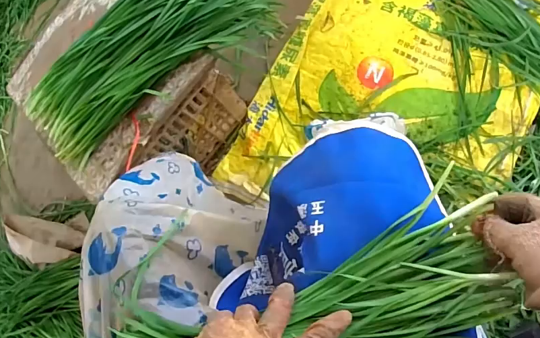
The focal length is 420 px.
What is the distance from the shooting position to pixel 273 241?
52.0 centimetres

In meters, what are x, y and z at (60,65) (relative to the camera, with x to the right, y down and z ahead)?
(-0.351, -0.187, 0.615)

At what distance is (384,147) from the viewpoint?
39.8 cm

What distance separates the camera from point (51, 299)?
0.853 m

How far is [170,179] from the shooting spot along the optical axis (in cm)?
58.9

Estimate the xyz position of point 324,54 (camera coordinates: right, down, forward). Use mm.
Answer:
(109, -256, 890)

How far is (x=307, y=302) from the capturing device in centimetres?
34.0

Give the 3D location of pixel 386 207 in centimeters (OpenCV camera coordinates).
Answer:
(10.7, 3.4, 36.9)

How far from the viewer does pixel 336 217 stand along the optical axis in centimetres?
37.7

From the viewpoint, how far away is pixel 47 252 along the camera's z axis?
2.869 feet

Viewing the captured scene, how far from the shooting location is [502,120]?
743 millimetres

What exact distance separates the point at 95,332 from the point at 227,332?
0.568 ft

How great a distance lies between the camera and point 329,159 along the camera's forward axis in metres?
0.412
